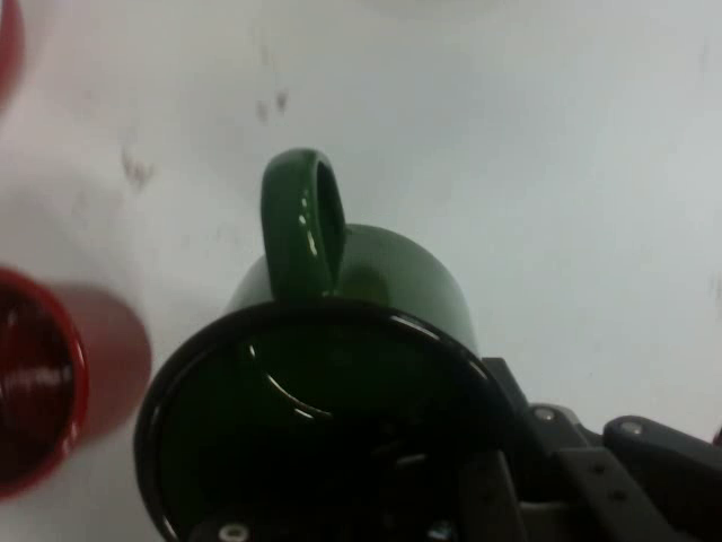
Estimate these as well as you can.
- point (x=609, y=82) z distance from camera (m): 0.35
- camera range to point (x=371, y=204) (m): 0.35
- estimated depth of point (x=630, y=81) (m): 0.35
- depth to point (x=166, y=180) (m): 0.36
- point (x=105, y=459) camera distance (m): 0.35
- measured depth of point (x=517, y=79) (m): 0.35
- depth to point (x=602, y=117) (m): 0.35
- point (x=105, y=459) ↔ point (x=517, y=79) distance (m): 0.29
